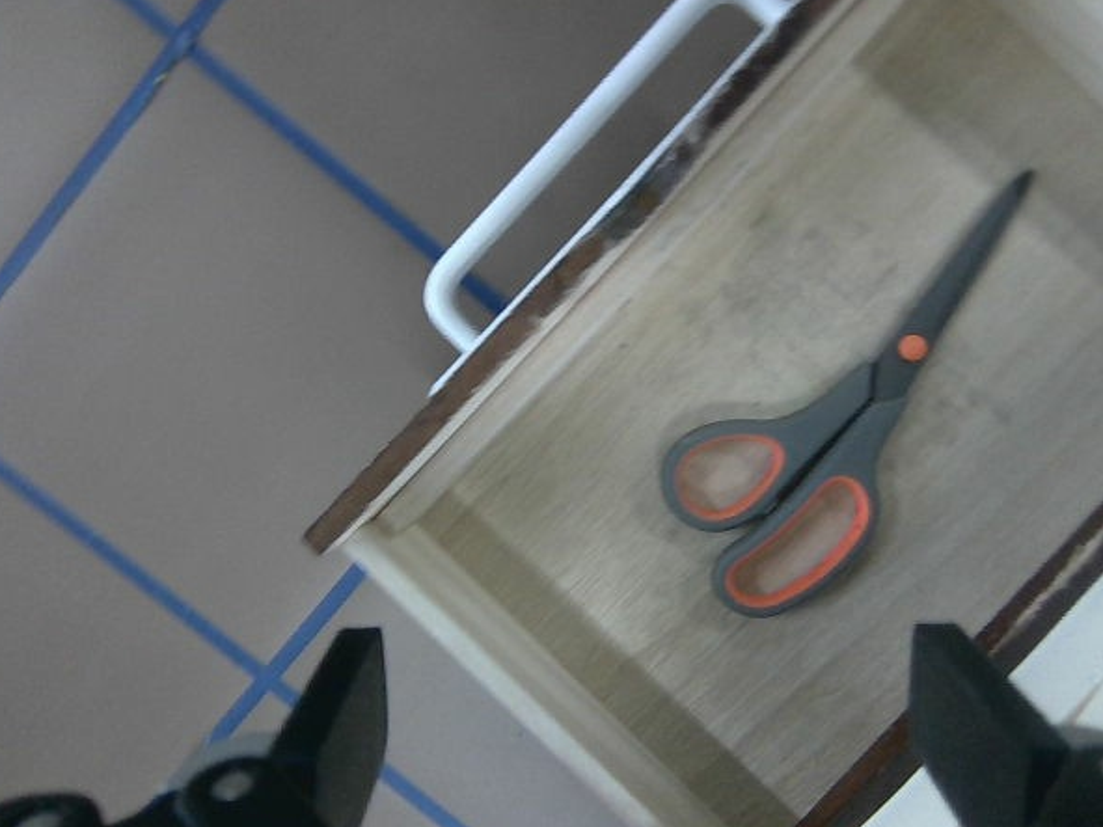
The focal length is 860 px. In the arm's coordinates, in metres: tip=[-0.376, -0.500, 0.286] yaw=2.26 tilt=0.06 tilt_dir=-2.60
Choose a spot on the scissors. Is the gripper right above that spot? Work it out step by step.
Scissors: pixel (796, 472)
Spot straight below the gripper: (604, 526)
Offset right in the image: about 0.071 m
Offset up in the image: about 0.022 m
Image right, in the arm's axes = (cos(yaw), sin(yaw)) = (cos(2.26), sin(2.26)) = (-0.636, 0.772)
Image up, in the arm's axes = (-sin(yaw), cos(yaw)) = (-0.772, -0.636)
Move = offset right * image right + offset up * image up = 0.071 * (-0.636, 0.772) + 0.022 * (-0.772, -0.636) = (-0.062, 0.041) m
New position = tip + move = (-0.376, -0.500) + (-0.062, 0.041) = (-0.438, -0.459) m
Distance to move = sqrt((-0.062)^2 + 0.041^2) = 0.074 m
Lined up (within 0.02 m)? 0.074 >= 0.02, so no
